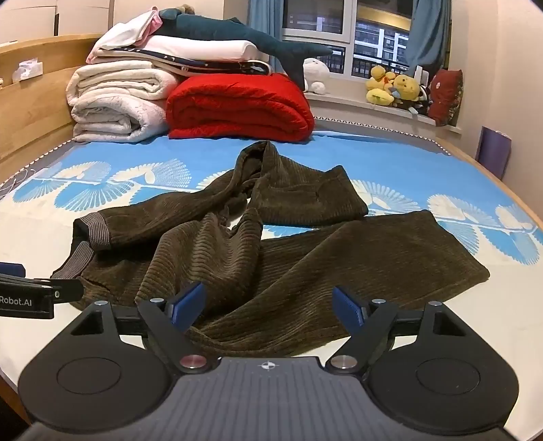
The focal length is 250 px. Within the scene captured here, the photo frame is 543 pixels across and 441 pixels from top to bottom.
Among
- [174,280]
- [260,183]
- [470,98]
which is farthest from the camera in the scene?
[470,98]

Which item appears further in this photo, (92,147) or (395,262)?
(92,147)

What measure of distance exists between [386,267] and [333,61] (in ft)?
6.86

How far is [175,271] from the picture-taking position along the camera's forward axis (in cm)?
28.3

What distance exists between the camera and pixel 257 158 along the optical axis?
63.2 cm

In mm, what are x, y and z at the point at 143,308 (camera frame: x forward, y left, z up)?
(81, 47, -32)

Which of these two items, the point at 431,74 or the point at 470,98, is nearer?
the point at 470,98

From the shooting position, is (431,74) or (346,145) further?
(431,74)

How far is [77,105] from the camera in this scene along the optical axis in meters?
0.85

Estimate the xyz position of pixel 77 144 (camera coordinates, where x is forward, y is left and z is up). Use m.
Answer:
(0.938, 0.939, 0.378)

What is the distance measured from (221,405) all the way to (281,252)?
352 millimetres

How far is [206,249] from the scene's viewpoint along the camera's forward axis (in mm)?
337

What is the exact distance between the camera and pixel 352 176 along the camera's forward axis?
0.71 m

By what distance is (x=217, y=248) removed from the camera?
1.165ft

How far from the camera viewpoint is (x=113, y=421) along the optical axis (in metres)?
0.03

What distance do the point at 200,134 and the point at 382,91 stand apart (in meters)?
1.02

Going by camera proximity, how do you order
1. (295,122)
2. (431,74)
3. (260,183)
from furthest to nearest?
1. (431,74)
2. (295,122)
3. (260,183)

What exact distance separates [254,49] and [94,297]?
1.02 m

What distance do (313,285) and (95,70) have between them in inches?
49.38

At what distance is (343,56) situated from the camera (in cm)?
179.9

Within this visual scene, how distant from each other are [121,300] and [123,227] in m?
0.13

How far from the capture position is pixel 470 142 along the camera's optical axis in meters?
1.12

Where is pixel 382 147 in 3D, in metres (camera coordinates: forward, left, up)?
(0.990, -0.471, 0.313)
